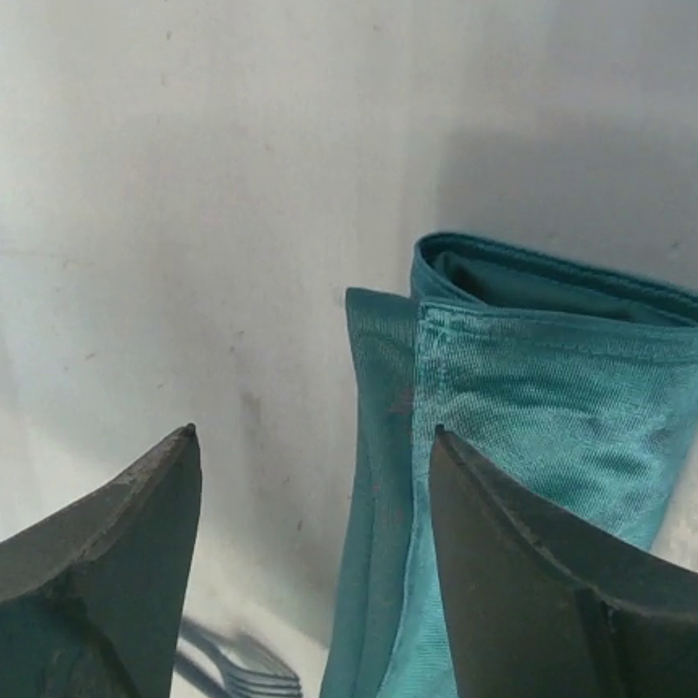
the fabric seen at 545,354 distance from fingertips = 2.1 in
